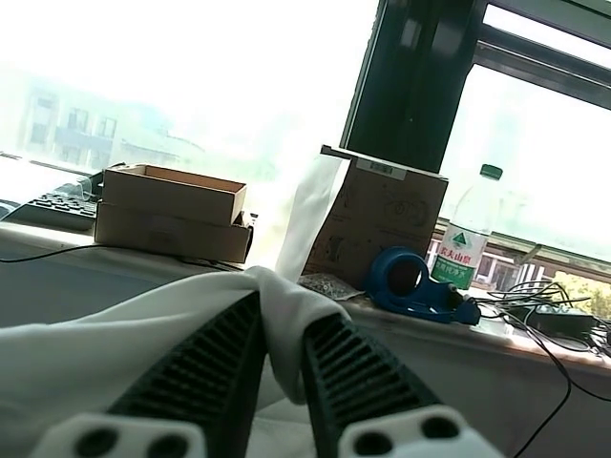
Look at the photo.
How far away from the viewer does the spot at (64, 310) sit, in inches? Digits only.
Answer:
21.2
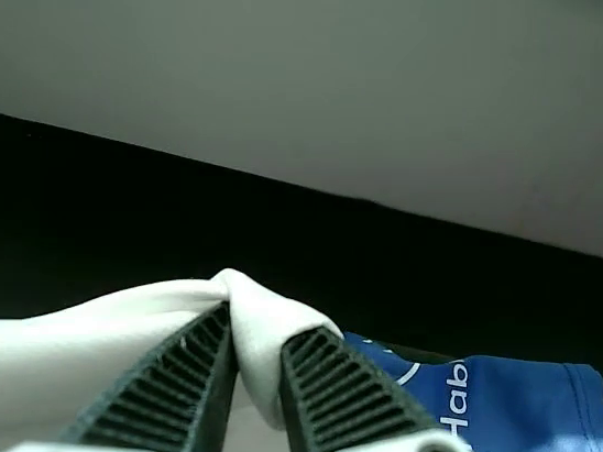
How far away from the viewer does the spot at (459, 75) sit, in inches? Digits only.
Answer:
13.5
